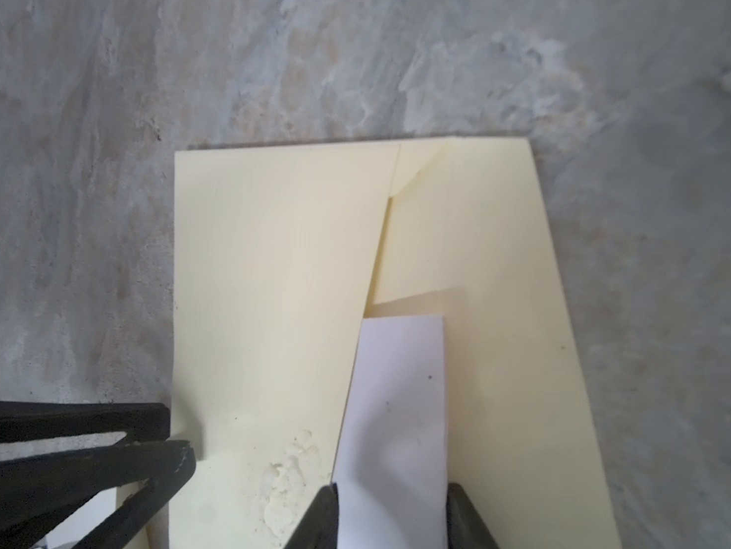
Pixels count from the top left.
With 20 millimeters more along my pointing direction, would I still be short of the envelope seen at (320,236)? Yes
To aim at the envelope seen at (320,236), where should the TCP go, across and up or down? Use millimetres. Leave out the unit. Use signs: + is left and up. [19, 60]
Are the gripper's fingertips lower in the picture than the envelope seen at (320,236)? Yes
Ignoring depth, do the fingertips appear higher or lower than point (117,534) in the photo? Higher
